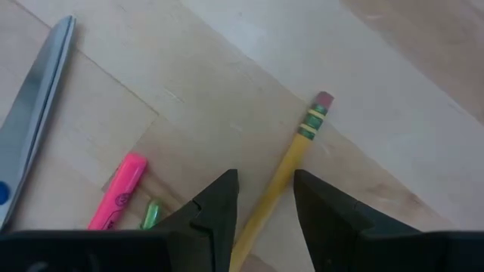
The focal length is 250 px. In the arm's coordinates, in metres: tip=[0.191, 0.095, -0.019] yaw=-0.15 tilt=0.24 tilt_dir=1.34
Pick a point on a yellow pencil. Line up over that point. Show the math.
Yellow pencil: pixel (291, 162)
Where the gripper would land: (266, 179)
Error right in the image ≈ 0.010 m
Error up in the image ≈ 0.008 m
Image right, in the arm's axes = (cos(yaw), sin(yaw)) = (cos(-0.15), sin(-0.15)) = (0.989, -0.149)
Image up, in the arm's axes = (-sin(yaw), cos(yaw)) = (0.149, 0.989)
Move = error right × image right + error up × image up = 0.010 × (0.989, -0.149) + 0.008 × (0.149, 0.989) = (0.011, 0.006) m
Target = tip + move = (0.191, 0.095) + (0.011, 0.006) = (0.202, 0.101) m
Distance to move = √(0.011² + 0.006²) = 0.013 m
Lined up before moving (within 0.02 m)? 0.013 < 0.02, so yes
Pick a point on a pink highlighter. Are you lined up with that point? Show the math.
Pink highlighter: pixel (117, 200)
Where the gripper would land: (266, 179)
Error right in the image ≈ -0.063 m
Error up in the image ≈ -0.009 m
Image right, in the arm's axes = (cos(yaw), sin(yaw)) = (cos(-0.15), sin(-0.15)) = (0.989, -0.149)
Image up, in the arm's axes = (-sin(yaw), cos(yaw)) = (0.149, 0.989)
Move = error right × image right + error up × image up = -0.063 × (0.989, -0.149) + (-0.009) × (0.149, 0.989) = (-0.064, 0.000) m
Target = tip + move = (0.191, 0.095) + (-0.064, 0.000) = (0.127, 0.095) m
Distance to move = √((-0.064)² + 0.000²) = 0.064 m
Lined up (within 0.02 m)? 0.064 ≥ 0.02, so no
